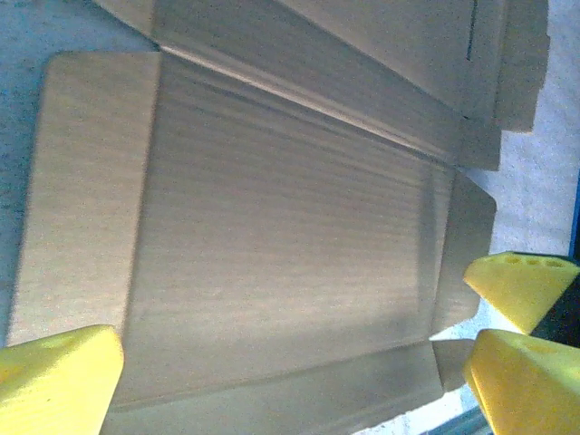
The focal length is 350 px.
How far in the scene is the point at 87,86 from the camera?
0.142m

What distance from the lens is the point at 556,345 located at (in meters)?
0.078

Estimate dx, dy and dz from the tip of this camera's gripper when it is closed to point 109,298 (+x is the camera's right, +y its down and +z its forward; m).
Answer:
(-0.080, 0.001, 0.060)

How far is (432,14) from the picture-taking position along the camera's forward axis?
287mm

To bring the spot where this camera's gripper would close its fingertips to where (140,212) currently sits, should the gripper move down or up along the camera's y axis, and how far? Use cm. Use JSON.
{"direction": "up", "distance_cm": 3.6}

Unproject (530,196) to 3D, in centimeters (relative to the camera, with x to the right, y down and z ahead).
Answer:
(31.4, -2.7, 45.6)

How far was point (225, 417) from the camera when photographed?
7.66 inches

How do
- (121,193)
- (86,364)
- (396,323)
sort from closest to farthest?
(86,364) → (121,193) → (396,323)

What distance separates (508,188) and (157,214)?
15.94 inches

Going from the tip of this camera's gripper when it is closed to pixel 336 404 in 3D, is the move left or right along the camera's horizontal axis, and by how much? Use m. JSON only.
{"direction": "right", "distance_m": 0.032}

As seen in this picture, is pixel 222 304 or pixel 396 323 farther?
pixel 396 323

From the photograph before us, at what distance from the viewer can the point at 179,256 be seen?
0.562ft

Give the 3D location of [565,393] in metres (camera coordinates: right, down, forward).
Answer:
(0.049, 0.031, 0.062)

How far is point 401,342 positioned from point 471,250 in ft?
0.440

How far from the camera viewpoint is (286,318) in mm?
217

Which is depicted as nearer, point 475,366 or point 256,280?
point 475,366

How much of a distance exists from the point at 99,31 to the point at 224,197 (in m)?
0.089

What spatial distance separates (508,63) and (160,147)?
392 millimetres

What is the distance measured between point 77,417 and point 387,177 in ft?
0.775

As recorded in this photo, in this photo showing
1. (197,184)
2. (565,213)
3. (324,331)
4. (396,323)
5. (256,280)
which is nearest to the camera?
(197,184)

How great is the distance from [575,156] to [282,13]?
1.965 feet

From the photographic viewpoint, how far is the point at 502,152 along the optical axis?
393 millimetres

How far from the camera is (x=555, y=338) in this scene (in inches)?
9.05

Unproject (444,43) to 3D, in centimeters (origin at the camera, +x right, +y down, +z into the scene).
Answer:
(13.4, -15.0, 30.2)

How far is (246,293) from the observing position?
0.197 metres

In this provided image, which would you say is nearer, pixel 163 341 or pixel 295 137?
pixel 163 341

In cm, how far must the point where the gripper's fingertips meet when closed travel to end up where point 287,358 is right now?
13.7
